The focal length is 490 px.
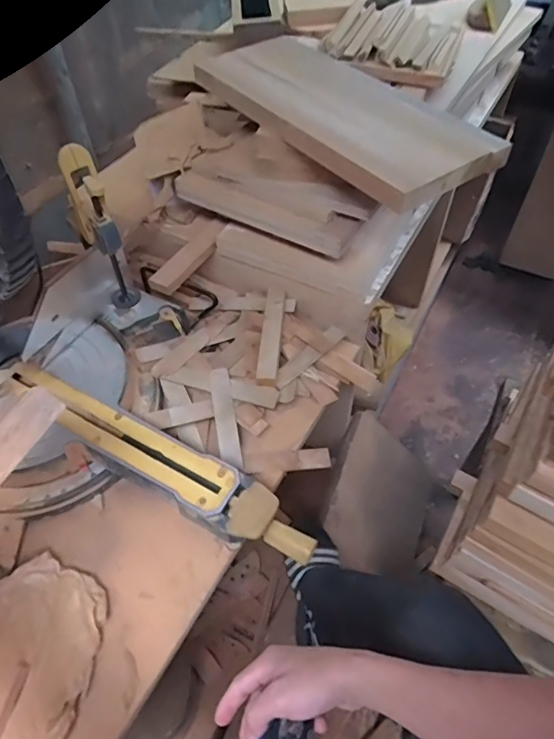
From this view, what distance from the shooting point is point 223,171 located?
907 mm

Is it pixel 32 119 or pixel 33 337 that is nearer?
pixel 33 337

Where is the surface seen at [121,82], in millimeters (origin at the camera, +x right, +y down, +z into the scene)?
(-554, -1025, 1753)

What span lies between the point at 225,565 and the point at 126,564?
0.140m

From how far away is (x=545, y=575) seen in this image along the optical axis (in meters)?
0.735

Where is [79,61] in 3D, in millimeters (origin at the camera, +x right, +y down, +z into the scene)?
(-634, -985, 1574)

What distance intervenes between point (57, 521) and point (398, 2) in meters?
1.611

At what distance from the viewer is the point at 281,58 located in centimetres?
93.7

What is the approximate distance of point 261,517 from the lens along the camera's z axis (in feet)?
2.112

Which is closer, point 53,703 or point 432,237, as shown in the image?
point 53,703

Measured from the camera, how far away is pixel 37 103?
1.455 metres

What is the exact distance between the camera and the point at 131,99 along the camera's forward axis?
71.59 inches

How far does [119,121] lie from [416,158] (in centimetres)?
144.0

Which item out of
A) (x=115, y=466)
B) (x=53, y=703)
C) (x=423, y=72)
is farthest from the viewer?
(x=423, y=72)

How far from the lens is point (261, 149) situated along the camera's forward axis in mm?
825

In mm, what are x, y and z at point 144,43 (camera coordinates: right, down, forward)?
(-483, -1182, 1783)

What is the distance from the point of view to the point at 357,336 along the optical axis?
93.8 cm

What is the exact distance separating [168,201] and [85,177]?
339mm

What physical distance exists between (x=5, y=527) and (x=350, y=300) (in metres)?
0.663

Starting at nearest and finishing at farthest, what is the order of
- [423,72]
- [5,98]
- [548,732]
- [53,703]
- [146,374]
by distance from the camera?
[548,732] → [53,703] → [146,374] → [423,72] → [5,98]

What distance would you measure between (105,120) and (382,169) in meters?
1.411

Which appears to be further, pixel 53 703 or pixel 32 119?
pixel 32 119

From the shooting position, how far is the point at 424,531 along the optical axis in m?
1.518
